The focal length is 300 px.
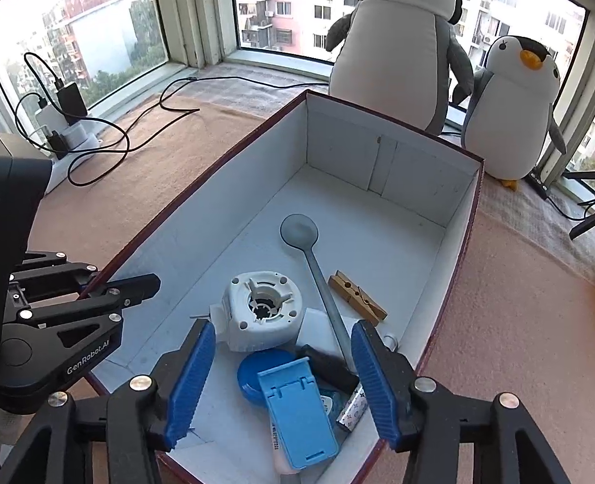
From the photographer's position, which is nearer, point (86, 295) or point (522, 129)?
point (86, 295)

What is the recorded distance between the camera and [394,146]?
27.1cm

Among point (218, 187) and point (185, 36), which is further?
point (185, 36)

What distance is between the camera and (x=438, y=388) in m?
0.07

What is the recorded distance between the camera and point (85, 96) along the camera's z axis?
1.348ft

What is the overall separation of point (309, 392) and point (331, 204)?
0.20m

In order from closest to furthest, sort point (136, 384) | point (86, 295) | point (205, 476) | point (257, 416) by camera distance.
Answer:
point (136, 384), point (205, 476), point (86, 295), point (257, 416)

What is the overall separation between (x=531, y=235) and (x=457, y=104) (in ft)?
0.67

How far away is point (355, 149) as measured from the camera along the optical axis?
30.1 centimetres

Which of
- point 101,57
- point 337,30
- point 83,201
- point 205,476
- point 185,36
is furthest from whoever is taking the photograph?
point 185,36

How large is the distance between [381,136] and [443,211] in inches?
4.09

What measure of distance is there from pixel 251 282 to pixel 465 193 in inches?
8.61

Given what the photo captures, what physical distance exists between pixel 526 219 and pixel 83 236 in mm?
580

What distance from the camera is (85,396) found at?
7.58 inches

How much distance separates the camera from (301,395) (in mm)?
184

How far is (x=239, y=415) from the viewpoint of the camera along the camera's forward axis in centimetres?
20.0

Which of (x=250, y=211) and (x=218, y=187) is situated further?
(x=250, y=211)

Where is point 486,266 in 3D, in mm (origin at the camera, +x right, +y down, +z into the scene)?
(207, 25, 279)

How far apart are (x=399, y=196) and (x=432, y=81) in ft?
0.55

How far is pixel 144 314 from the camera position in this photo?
0.695ft

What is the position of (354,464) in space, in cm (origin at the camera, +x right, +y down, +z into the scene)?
(3.0, 11.2, 11.9)

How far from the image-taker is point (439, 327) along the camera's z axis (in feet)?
0.47

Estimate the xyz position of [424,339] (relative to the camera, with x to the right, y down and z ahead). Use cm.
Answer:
(7.2, 5.4, 15.1)
